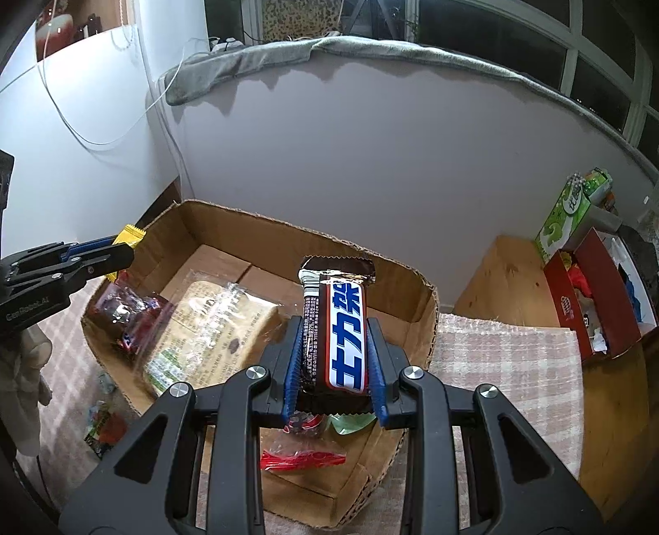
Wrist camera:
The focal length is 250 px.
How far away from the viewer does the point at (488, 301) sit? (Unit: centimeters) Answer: Around 61.2 centimeters
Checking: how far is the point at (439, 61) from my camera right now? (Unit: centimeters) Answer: Around 33.6 centimeters
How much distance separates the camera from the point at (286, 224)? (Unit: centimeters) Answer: Around 19.5 centimeters
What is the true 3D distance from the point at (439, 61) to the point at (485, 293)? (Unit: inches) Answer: Around 24.2 inches
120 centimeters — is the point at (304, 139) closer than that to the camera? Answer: Yep
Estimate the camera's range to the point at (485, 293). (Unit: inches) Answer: Around 25.3 inches
